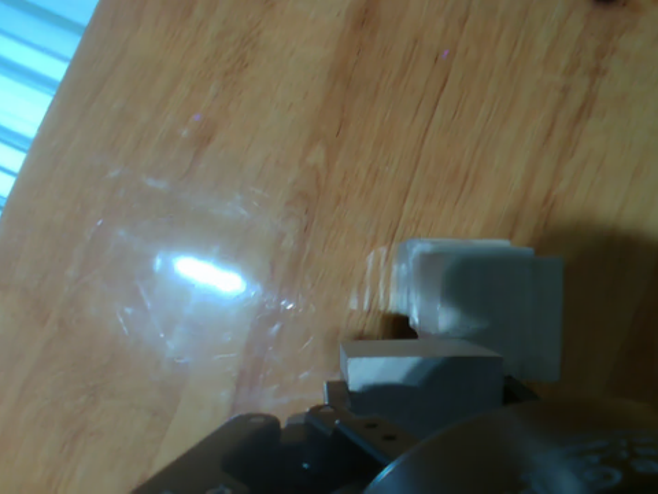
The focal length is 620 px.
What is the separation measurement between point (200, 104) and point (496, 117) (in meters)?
0.213

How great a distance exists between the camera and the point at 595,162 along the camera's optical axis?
454 millimetres

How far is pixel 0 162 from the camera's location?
0.434 meters

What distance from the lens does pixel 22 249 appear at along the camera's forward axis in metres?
0.431

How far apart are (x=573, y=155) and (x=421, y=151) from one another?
110 millimetres

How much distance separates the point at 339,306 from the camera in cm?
44.0

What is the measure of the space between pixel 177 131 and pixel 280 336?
0.164 meters

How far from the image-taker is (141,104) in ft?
1.444

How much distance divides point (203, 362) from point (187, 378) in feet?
0.050

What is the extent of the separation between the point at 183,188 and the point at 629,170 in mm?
322

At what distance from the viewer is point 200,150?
44.1 centimetres

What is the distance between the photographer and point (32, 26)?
17.29 inches

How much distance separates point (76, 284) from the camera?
432mm

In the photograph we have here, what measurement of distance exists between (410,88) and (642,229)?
0.195m

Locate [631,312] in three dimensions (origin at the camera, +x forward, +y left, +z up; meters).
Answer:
(0.450, -0.216, -0.047)

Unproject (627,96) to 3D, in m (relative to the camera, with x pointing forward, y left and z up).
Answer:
(0.458, -0.216, 0.109)

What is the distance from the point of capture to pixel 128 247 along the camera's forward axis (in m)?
0.435

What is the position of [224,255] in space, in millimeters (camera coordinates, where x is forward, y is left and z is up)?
(438, 74, -6)
